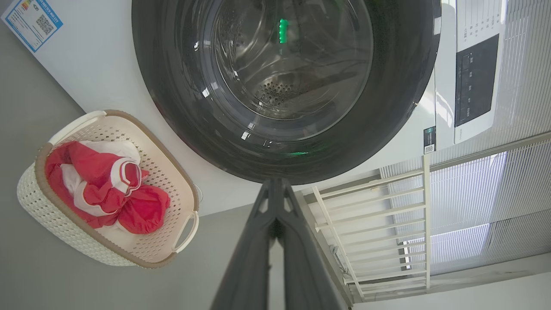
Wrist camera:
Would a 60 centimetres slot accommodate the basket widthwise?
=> Yes.
